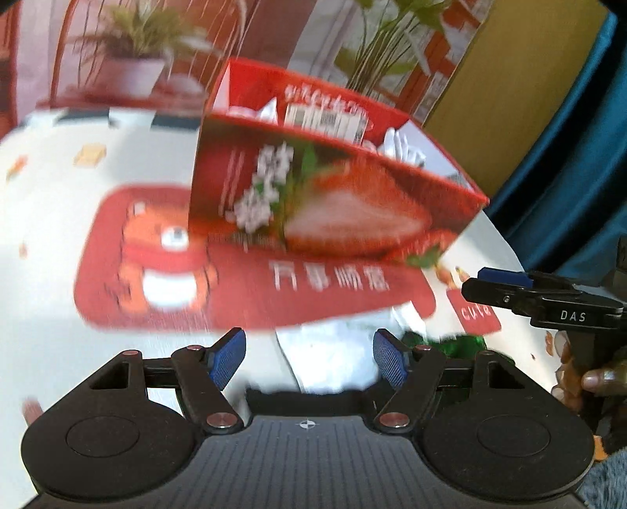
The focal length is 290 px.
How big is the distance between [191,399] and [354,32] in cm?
67.7

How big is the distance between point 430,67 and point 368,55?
16.7 cm

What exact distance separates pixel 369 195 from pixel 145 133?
0.336m

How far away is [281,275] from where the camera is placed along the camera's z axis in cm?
27.6

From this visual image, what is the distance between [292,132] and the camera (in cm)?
20.0

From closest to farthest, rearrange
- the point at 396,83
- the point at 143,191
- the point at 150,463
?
the point at 150,463 < the point at 143,191 < the point at 396,83

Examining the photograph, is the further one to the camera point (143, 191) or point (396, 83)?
point (396, 83)

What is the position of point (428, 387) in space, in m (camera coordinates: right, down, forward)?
(0.035, 0.036, 0.075)

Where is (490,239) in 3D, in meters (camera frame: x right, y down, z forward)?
(0.389, -0.054, 0.538)

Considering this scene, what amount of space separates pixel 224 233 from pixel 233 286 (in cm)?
5.3

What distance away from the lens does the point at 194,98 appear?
52.6 centimetres

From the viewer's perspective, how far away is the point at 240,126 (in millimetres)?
189

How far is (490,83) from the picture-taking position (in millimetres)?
536

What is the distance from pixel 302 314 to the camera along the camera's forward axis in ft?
0.839

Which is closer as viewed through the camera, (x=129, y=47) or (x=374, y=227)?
(x=374, y=227)

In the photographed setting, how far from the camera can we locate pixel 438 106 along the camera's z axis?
63.8 cm

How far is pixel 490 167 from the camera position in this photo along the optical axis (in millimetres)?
670

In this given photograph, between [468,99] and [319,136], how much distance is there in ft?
2.139

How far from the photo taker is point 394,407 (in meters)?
0.067

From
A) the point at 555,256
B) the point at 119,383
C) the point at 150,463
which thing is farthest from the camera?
the point at 555,256

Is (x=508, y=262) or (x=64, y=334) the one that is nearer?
(x=64, y=334)

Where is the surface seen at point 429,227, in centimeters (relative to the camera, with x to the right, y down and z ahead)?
(13.4, -4.0, 30.3)

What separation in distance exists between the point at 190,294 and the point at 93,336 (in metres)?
0.090
